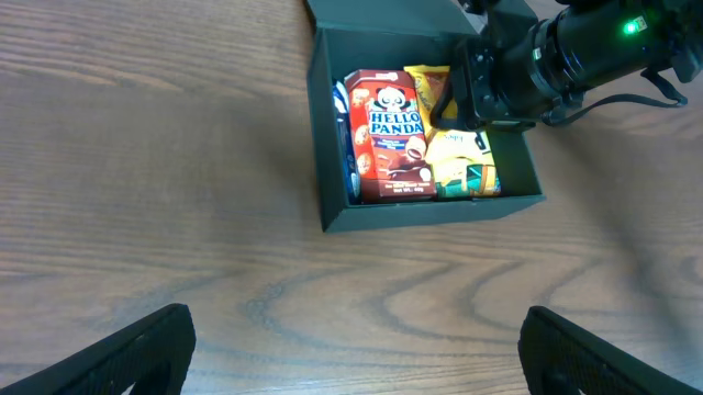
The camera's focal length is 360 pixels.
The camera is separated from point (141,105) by 34.5 centimeters.
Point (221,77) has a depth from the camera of 37.7 centimeters.
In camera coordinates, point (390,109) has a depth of 36.2 centimeters.
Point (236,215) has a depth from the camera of 33.5 centimeters.
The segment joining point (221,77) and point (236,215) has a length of 15.4 centimeters.
